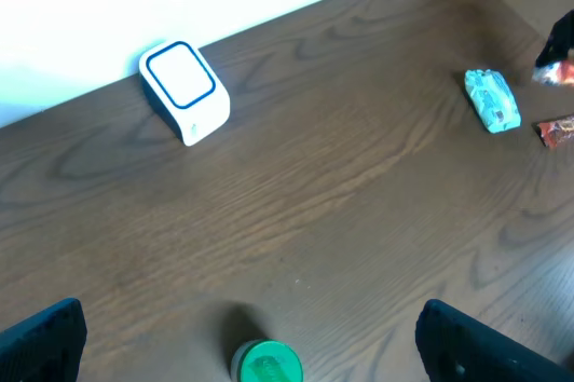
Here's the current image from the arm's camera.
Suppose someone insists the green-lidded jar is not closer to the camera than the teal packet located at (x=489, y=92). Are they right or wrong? wrong
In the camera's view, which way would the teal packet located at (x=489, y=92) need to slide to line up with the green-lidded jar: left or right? left
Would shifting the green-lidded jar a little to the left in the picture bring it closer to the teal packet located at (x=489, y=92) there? no
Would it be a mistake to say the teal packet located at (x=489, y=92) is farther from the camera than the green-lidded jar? no
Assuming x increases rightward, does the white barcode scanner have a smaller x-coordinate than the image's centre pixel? yes
